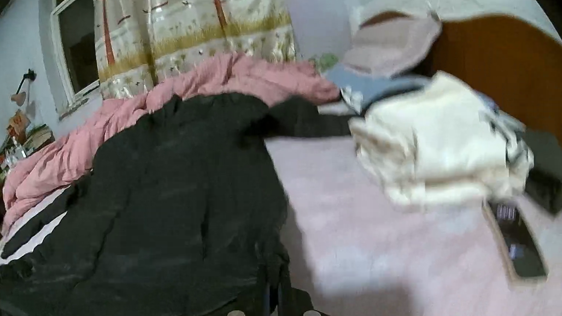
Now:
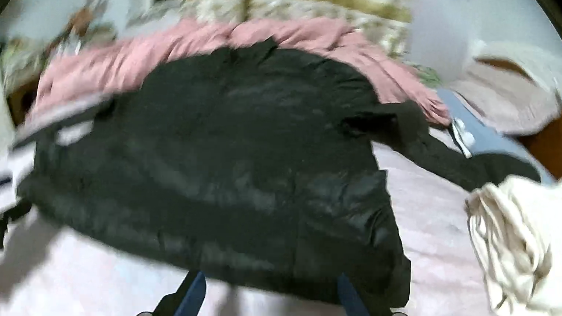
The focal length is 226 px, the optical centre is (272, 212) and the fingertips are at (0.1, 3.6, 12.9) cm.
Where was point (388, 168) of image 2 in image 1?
[280, 156]
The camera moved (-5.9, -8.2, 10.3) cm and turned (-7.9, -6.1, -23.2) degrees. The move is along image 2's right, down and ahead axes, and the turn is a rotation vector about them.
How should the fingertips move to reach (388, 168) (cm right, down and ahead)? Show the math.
Match in image 1: (280, 156)
Lens distortion: too large to triangulate
Depth ~ 29.6 cm
Right of the camera ~ 17.1 cm
Down from the camera ~ -6.5 cm
From the fingertips = (right, down, depth) - fingertips = (17.1, -6.5, 29.6) - (0.1, 3.6, 12.9) = (17.0, -10.1, 16.7) cm
Between the fingers? no
